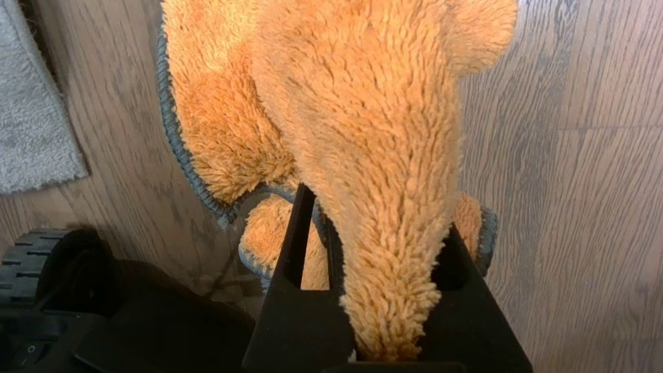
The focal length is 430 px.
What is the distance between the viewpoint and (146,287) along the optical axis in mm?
567

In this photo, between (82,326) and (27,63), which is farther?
(27,63)

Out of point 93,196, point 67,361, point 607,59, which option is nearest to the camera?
point 67,361

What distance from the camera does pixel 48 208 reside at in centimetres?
52.3

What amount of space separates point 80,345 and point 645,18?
0.583 metres

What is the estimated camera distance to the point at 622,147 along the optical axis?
0.451 metres

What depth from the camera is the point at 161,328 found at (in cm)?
45.5

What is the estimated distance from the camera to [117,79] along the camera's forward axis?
0.449 metres

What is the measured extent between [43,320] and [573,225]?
550mm

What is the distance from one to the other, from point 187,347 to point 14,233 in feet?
0.959

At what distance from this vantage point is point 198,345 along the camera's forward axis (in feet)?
1.520

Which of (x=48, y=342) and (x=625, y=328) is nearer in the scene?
(x=48, y=342)

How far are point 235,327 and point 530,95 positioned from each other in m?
0.444

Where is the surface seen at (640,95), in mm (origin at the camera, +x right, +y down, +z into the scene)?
(312, -92, 427)

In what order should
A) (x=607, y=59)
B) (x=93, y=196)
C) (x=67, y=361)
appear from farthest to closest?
1. (x=93, y=196)
2. (x=607, y=59)
3. (x=67, y=361)

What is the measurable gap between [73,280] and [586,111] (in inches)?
22.64

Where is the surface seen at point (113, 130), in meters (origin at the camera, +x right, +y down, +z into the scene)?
(-0.245, -0.063, 0.475)

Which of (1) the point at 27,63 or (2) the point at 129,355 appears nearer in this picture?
(2) the point at 129,355

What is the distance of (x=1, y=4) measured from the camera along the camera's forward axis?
0.418 metres

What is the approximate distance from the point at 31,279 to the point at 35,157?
148mm

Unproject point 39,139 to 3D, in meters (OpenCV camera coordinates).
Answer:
(-0.334, -0.054, 0.482)

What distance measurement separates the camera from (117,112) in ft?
1.526

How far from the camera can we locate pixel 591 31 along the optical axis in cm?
40.0
